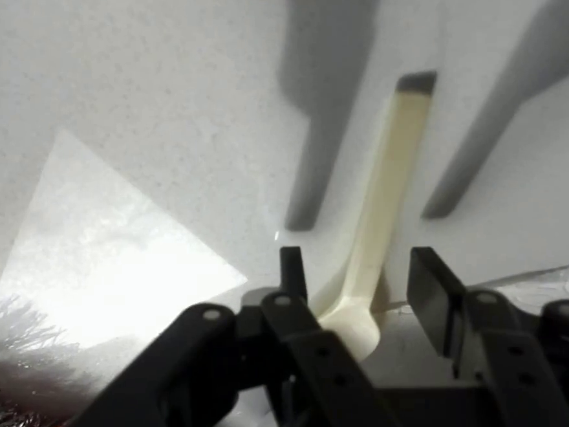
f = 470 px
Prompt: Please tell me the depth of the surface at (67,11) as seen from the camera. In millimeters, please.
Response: 106mm, roughly.

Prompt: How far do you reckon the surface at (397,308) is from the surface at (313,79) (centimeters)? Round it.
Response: They're about 12cm apart.

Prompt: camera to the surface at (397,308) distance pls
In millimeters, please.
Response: Maybe 206mm.

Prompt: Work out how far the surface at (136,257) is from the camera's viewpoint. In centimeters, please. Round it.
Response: Somewhere near 17cm.

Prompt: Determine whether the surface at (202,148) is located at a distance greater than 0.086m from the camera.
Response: Yes

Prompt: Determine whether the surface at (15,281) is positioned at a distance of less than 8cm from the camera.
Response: No

